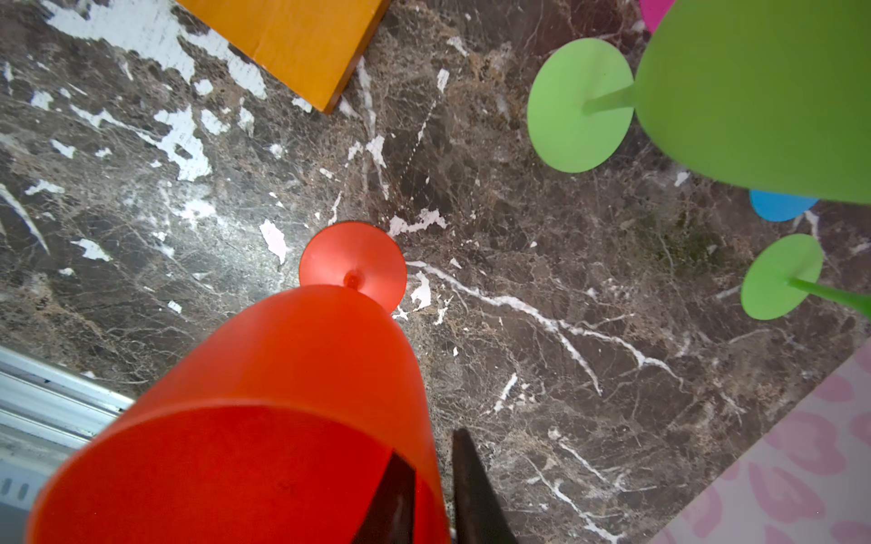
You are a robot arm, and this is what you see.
Q1. Sideways and up-down adjustment to point the claw at the stem seen at [621, 99] in centimetres?
A1. right: 10.5 centimetres, up: 9.3 centimetres

Q2. How far ahead of the fingertips, in the direction they point, is the stem seen at [621, 99] in centimetres?
A2. 12.5 centimetres

